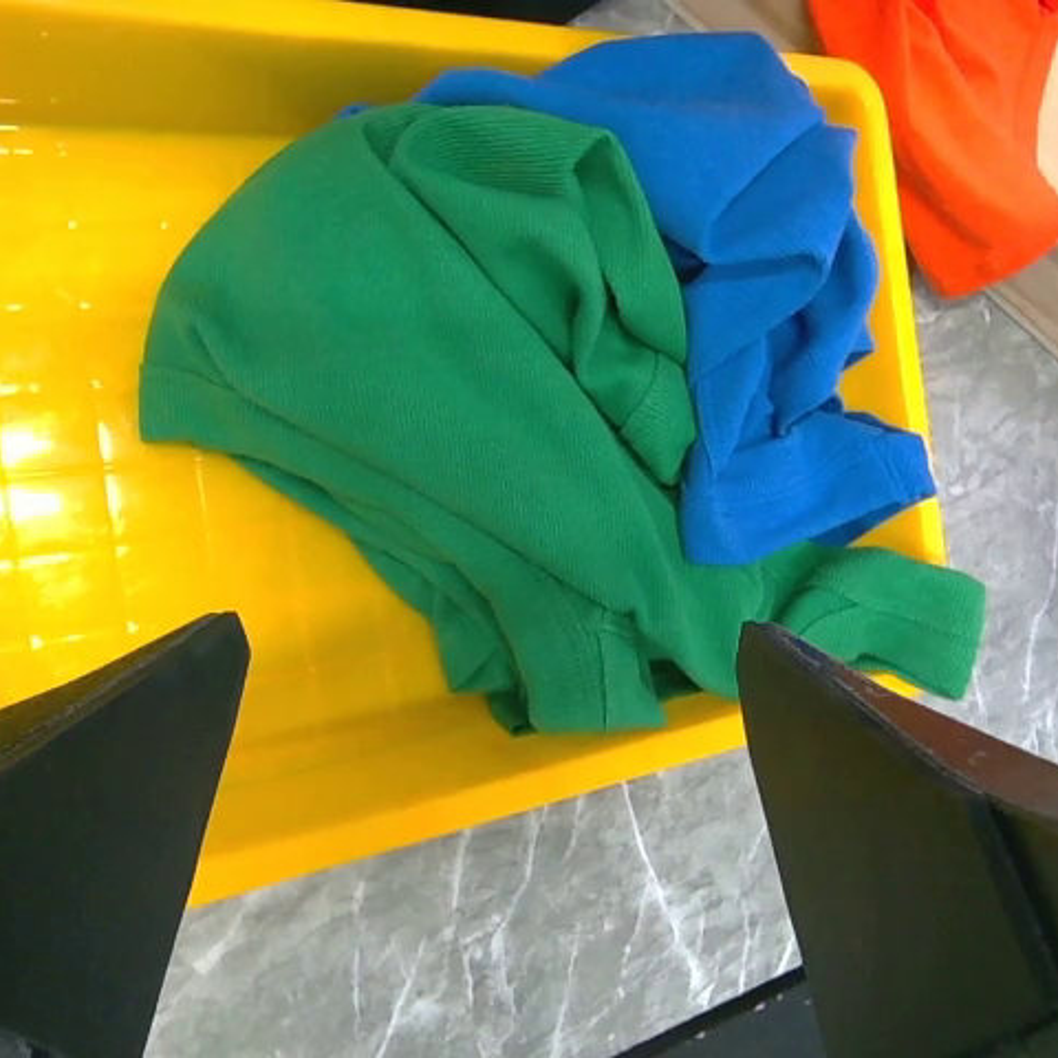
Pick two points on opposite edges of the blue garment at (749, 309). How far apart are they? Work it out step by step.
Real size ≈ 19.5 cm
Edge pixels: (596, 46), (875, 524)
Apparent size = √((875 - 596)² + (524 - 46)²) = 553 px
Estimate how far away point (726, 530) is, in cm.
28.8
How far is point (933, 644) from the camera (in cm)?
31.4
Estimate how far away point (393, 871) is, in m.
0.309
